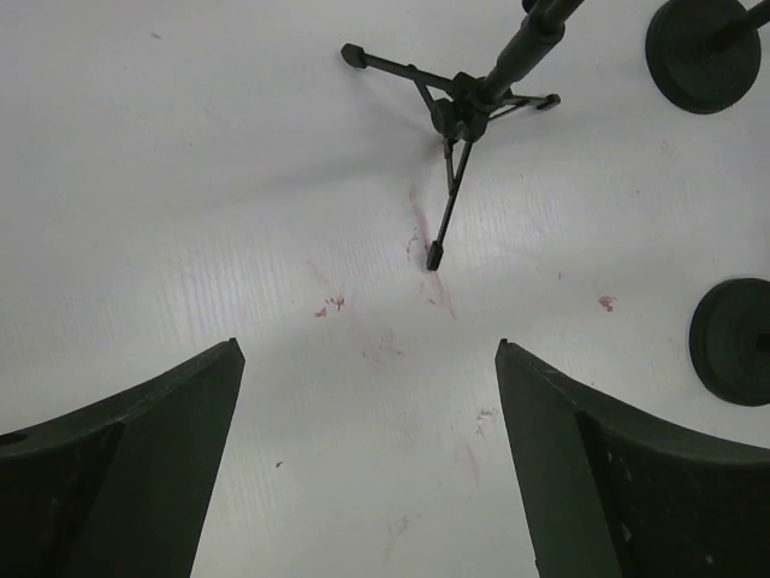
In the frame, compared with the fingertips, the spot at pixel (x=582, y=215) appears higher.
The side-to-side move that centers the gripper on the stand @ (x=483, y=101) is 0.07 metres to the right.
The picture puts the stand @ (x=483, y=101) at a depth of 0.29 metres.
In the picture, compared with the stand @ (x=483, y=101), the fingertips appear lower.
